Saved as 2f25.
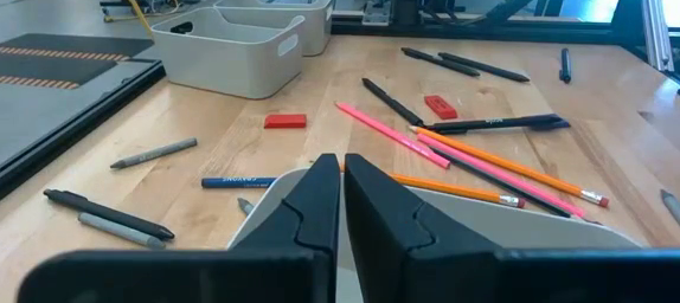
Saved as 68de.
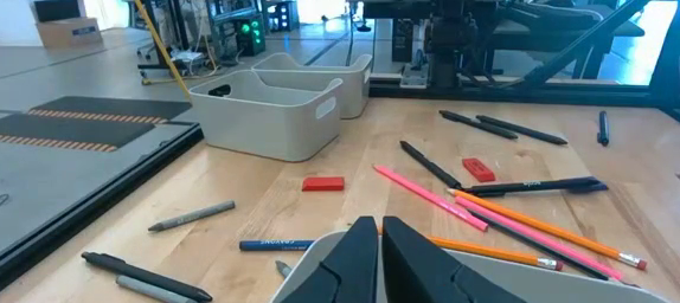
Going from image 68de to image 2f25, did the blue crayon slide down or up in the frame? up
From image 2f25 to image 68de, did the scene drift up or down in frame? down
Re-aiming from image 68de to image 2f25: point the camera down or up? down
